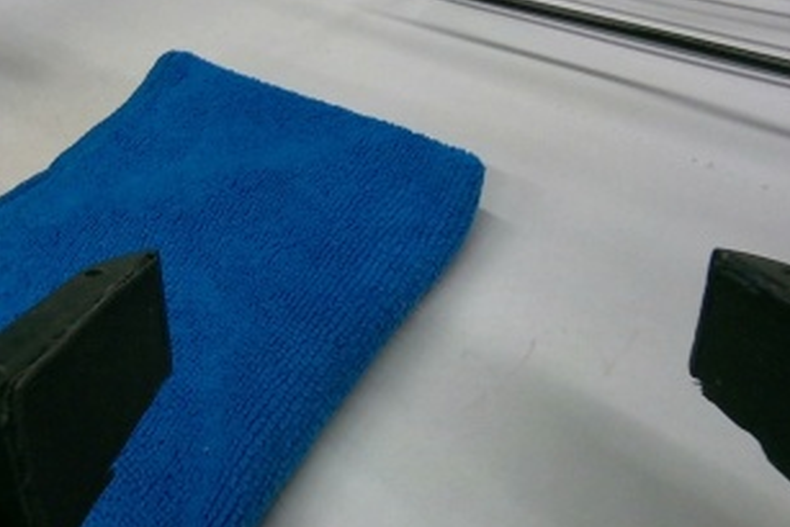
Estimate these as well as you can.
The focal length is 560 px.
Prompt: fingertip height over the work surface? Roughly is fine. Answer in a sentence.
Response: The tips are 5 centimetres up.

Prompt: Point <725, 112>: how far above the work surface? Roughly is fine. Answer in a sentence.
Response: Its height is 0 centimetres.

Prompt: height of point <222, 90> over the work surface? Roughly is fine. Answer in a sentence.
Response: Its height is 2 centimetres.

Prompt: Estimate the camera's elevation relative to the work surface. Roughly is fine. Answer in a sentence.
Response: It's 14 centimetres up.

